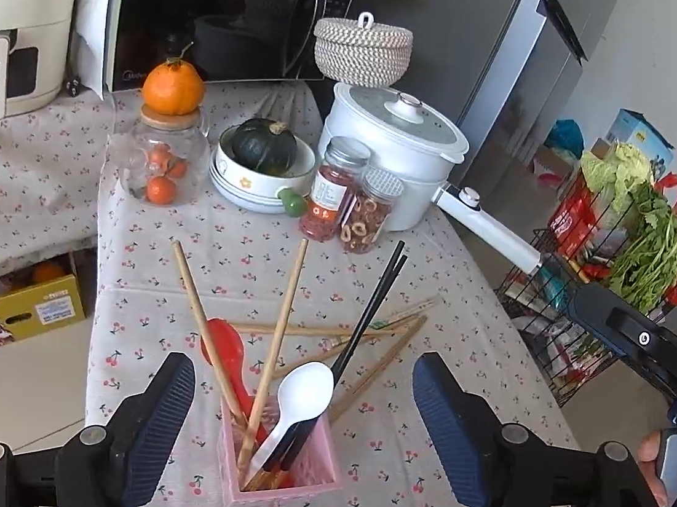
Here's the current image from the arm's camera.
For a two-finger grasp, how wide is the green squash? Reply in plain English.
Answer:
It measures about 101 millimeters.
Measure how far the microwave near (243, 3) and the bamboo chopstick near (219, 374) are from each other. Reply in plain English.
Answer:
Roughly 568 millimeters.
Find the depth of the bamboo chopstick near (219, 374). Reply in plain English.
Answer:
The bamboo chopstick near (219, 374) sits about 235 millimeters away.
